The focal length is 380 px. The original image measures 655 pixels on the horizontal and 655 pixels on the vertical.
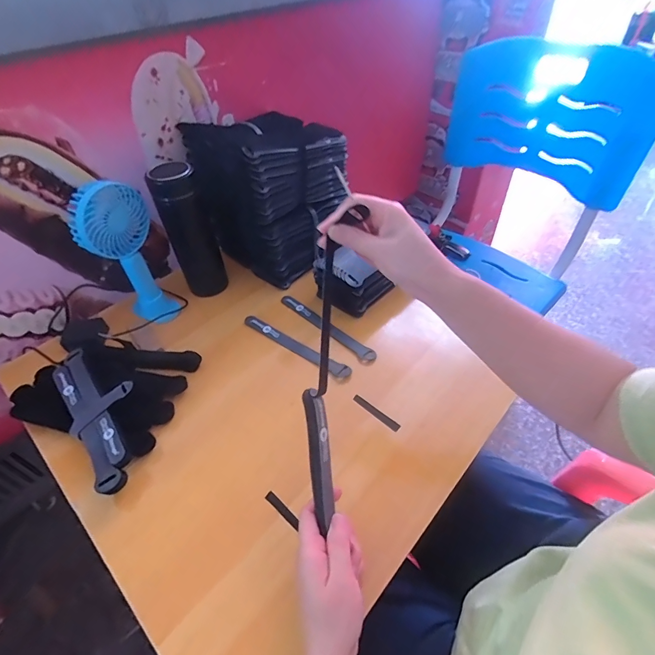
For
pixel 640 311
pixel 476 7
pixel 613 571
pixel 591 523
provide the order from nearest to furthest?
1. pixel 613 571
2. pixel 591 523
3. pixel 476 7
4. pixel 640 311

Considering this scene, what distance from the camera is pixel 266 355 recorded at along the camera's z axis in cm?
56.6

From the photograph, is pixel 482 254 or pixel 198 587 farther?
pixel 482 254

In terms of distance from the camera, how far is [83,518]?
40.9 centimetres

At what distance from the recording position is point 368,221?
354mm

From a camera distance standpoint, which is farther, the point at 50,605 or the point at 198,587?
the point at 50,605

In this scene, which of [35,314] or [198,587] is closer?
[198,587]

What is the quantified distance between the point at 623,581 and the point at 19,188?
762mm

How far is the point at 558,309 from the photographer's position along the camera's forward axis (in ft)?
4.66

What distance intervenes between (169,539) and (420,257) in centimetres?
39.2

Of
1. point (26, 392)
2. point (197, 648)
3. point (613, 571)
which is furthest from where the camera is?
point (26, 392)

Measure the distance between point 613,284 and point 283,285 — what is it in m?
1.81

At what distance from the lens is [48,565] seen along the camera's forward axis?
79.8cm

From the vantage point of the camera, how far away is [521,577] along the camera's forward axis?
14.39 inches

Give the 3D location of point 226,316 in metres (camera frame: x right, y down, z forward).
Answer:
(-0.168, -0.018, 0.634)

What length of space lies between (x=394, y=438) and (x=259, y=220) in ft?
1.30

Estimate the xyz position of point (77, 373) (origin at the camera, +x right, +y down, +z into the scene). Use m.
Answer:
(-0.330, 0.061, 0.502)

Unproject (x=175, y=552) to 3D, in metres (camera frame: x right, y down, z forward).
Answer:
(-0.161, 0.238, 0.402)

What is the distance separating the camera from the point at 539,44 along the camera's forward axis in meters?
0.86

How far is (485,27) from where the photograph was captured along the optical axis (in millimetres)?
1147

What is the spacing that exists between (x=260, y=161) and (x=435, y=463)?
1.672 ft

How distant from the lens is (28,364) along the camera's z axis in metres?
0.59

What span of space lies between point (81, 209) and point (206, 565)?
0.46 metres
